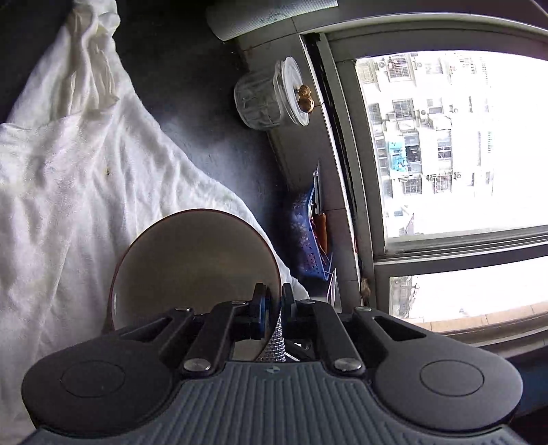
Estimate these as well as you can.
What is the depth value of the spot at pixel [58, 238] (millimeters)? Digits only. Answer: 104
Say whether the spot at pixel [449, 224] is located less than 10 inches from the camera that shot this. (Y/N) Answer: N.
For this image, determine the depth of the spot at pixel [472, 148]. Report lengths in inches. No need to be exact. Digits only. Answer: 18
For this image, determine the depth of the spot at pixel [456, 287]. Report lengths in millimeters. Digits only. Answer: 776
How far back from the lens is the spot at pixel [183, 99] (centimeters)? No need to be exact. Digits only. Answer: 23
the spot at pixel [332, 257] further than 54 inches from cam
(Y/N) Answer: N.
